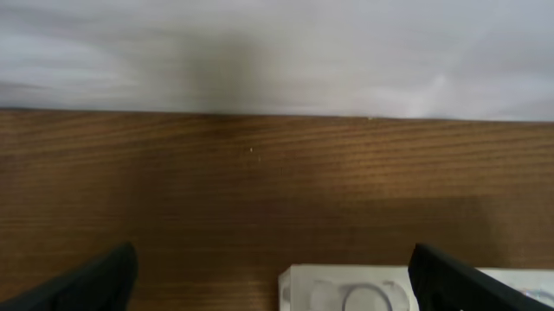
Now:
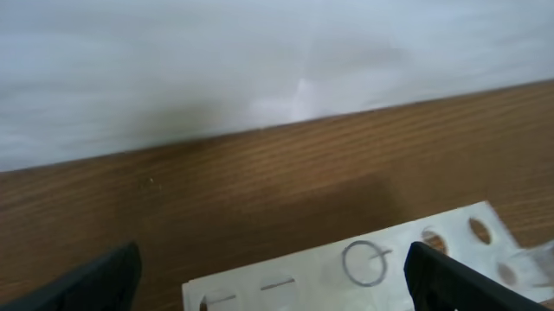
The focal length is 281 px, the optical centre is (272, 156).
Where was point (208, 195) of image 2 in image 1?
[306, 179]
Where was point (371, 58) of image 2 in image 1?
[538, 63]
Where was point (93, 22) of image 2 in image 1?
out of view
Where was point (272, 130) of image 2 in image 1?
[381, 121]
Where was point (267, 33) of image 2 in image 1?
[436, 14]
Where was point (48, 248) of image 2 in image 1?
[149, 196]
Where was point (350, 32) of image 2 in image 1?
[534, 27]
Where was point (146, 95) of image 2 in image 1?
[273, 61]
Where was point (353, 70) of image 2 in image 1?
[506, 73]
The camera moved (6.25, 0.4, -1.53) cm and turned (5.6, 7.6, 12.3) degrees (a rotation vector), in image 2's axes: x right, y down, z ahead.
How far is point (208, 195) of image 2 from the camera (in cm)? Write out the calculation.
Match in image 1: (306, 179)
Lens distortion: small
Corrected for the turn = (306, 179) rotated by (-5.6, -7.6, -12.3) degrees = (276, 203)
Shift in x = 276 - 208 = 68 px
Pixels from centre = 276 - 272 = 4 px
Depth = (focal length · move right - pixels from centre · move ahead) / shift = (281 · 6.25 - 4 · (-1.53)) / 68 = (1756.25 - (-6.12)) / 68 = 1762.37 / 68 = 25.9 cm
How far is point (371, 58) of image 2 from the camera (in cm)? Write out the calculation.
Match in image 1: (538, 63)
Lens distortion: small
Corrected for the turn = (538, 63) rotated by (-5.6, -7.6, -12.3) degrees = (449, 57)
Shift in x = 449 - 371 = 78 px
Pixels from centre = 449 - 272 = 177 px
Depth = (focal length · move right - pixels from centre · move ahead) / shift = (281 · 6.25 - 177 · (-1.53)) / 78 = (1756.25 - (-270.81)) / 78 = 2027.06 / 78 = 26.0 cm
